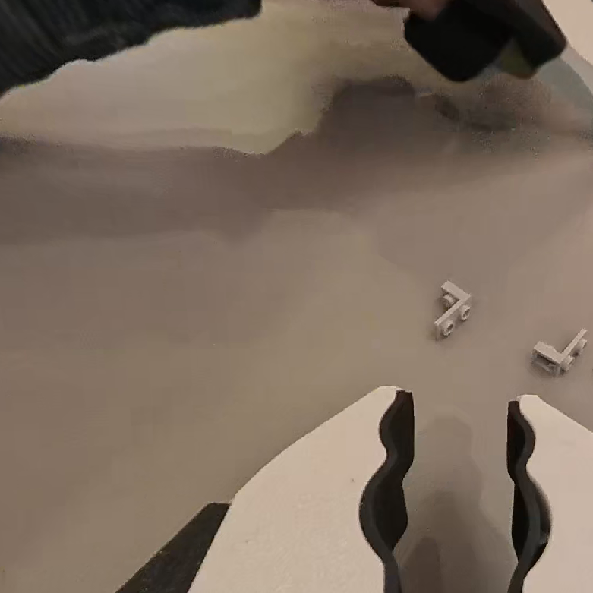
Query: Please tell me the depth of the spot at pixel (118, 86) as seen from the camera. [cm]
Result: 30.9
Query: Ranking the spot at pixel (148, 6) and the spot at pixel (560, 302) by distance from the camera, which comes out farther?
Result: spot at pixel (148, 6)
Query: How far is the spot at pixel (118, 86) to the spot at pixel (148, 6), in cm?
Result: 7.2
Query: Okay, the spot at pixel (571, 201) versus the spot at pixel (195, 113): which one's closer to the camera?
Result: spot at pixel (571, 201)
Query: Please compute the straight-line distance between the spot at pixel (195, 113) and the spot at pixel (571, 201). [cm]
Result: 15.5
